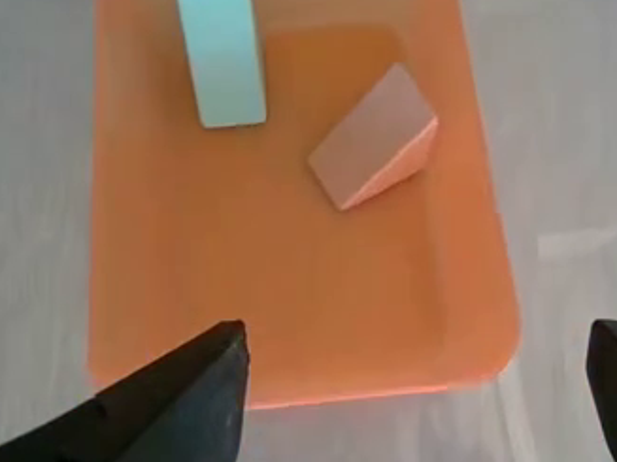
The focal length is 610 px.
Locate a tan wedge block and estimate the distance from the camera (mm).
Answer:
(372, 134), 245 mm

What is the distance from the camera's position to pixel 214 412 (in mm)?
87

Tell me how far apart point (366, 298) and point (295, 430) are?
0.06 m

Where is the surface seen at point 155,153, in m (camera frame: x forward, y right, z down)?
(0.265, -0.063, -0.032)

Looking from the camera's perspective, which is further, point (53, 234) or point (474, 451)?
point (53, 234)

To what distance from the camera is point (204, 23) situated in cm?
25.3

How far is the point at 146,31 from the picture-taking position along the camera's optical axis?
263 mm

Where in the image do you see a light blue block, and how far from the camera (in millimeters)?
(221, 51), 259 millimeters

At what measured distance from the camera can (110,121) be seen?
0.21 m

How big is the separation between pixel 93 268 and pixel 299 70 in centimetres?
14.2

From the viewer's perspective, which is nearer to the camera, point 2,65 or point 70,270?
point 70,270

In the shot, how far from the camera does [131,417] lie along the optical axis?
0.07m

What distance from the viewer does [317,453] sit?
231 mm

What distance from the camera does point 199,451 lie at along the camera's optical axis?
0.270ft

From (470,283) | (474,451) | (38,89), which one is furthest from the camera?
(38,89)

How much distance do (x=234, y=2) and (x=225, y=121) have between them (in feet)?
0.16

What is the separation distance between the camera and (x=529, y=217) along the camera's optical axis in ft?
0.84

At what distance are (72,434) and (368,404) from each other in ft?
0.59

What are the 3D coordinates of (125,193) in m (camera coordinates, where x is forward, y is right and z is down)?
(0.221, -0.064, -0.013)
